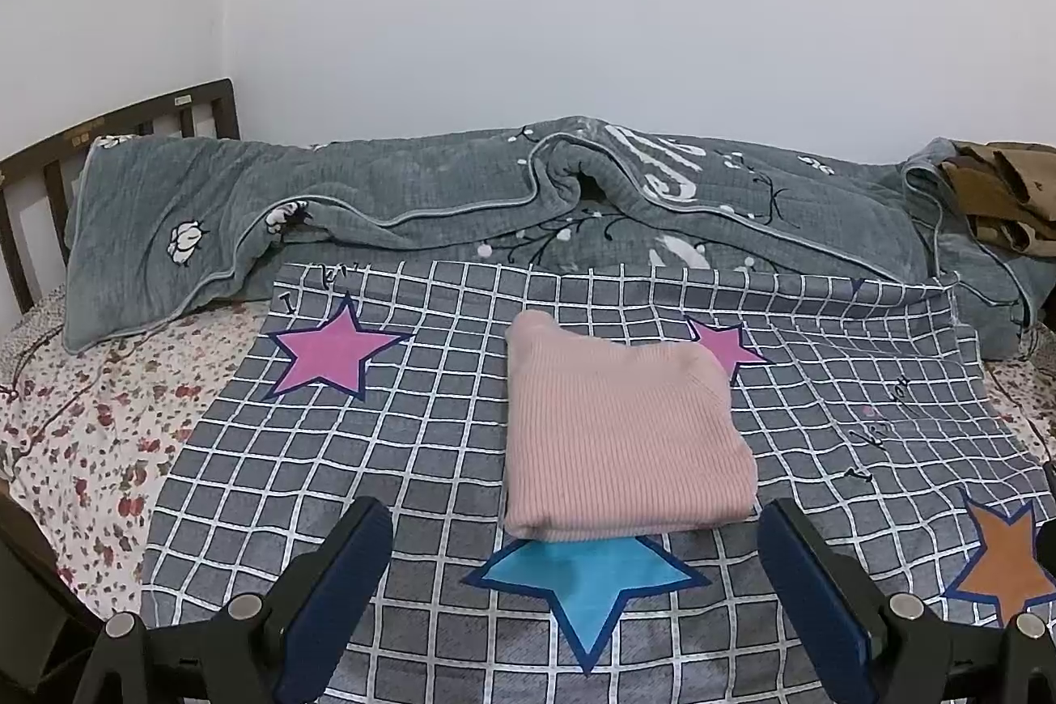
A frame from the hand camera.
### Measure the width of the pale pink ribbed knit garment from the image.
18.9 centimeters

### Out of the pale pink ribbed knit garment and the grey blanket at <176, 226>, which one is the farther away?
The grey blanket

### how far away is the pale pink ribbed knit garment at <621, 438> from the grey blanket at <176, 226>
73.4 centimeters

